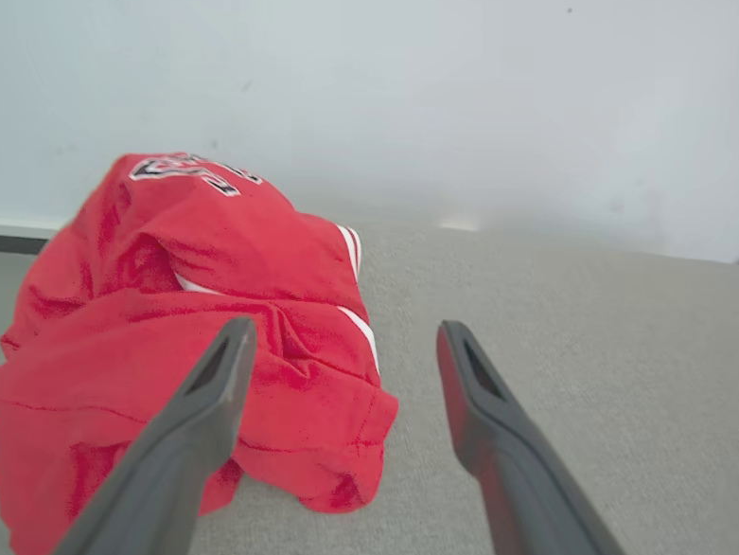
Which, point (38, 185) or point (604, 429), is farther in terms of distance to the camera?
point (38, 185)

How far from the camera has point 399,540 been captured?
0.279m

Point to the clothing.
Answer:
(143, 304)

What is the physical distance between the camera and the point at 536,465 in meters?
0.069

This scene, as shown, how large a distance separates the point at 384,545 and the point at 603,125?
0.599m

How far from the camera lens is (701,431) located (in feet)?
1.334

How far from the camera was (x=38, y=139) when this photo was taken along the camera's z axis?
55.2cm

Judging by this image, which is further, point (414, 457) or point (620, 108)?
point (620, 108)

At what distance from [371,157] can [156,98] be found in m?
0.272

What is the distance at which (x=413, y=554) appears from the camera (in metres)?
0.275

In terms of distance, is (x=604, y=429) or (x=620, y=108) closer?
(x=604, y=429)

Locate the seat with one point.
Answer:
[597,381]

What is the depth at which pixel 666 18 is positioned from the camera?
0.548 metres

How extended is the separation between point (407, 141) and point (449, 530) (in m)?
0.476

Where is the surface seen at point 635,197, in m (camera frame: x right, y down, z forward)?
(0.410, -0.124, 0.734)

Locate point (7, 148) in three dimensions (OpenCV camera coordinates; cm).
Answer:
(-45.0, -16.1, 55.3)

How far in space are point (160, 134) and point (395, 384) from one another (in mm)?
442

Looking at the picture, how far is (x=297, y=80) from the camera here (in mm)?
548

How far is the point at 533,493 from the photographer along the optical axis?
6.5cm
